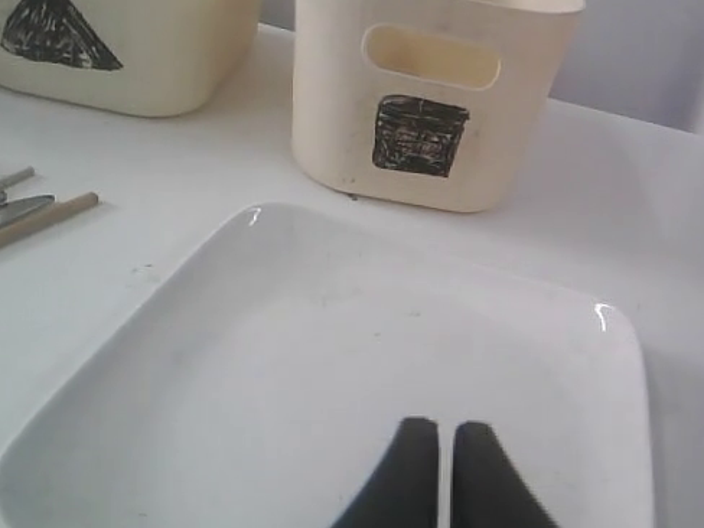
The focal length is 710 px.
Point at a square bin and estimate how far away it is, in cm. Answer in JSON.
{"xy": [423, 93], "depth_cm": 42.4}
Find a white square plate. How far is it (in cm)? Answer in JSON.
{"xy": [322, 381], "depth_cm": 34.2}
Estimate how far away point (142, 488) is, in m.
0.28
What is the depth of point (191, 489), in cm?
28.4
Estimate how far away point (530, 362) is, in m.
0.38
